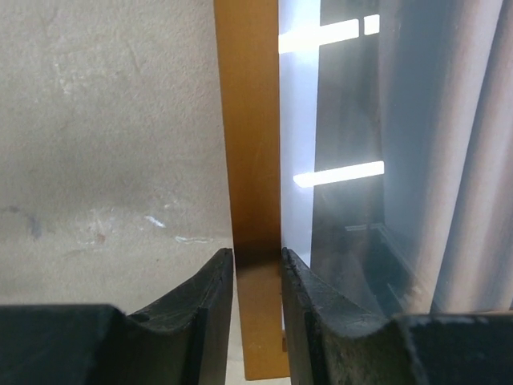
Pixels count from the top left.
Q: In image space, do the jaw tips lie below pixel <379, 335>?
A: no
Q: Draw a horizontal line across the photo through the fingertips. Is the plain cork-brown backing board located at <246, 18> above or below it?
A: above
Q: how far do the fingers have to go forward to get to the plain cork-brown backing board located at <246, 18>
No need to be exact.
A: roughly 4 cm
